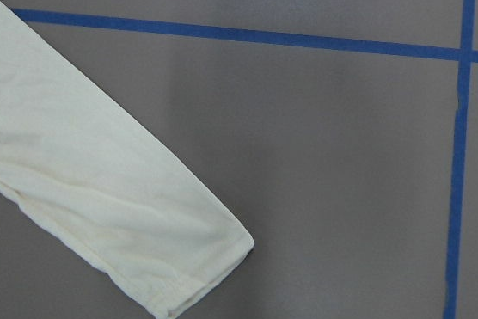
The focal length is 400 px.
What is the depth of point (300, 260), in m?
0.319
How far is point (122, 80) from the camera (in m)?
0.328
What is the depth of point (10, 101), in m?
0.327
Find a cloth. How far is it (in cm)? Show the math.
Location: (77, 163)
Edge pixels: (32, 219), (126, 112)
Span in pixels = √((126 − 32)² + (219 − 112)²) = 142 px
Actual span ≈ 11.5 cm
Depth = focal length × actual span / span in pixels = 400 × 11.5 / 142 = 32.4 cm
